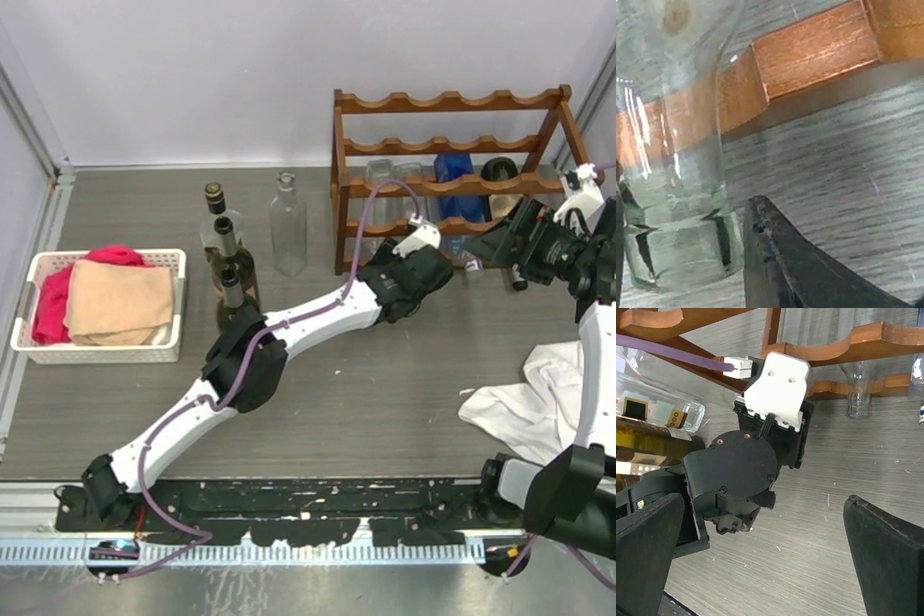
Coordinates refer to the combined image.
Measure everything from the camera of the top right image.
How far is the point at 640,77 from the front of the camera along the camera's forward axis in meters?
0.119

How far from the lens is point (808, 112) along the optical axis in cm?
16.0

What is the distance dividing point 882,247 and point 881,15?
65mm

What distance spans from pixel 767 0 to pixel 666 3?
6.1cm

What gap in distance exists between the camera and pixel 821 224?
0.164 metres

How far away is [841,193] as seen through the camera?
163 millimetres

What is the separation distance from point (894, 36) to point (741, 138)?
62 millimetres

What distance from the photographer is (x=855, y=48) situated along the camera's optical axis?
12.1cm

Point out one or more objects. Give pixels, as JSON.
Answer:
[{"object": "clear wine bottle", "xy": [657, 44]}]

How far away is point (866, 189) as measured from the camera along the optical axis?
0.161 meters

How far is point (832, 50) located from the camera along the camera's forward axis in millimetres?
123

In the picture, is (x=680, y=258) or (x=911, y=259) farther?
(x=911, y=259)

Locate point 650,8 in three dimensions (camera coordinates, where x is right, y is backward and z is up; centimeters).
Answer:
(-2.5, -11.5, 3.0)

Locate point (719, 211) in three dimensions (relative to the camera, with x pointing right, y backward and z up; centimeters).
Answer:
(-1.3, -13.9, -1.4)

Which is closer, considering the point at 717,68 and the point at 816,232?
the point at 717,68

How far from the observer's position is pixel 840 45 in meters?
0.122

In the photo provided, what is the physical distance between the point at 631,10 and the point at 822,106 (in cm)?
6.2
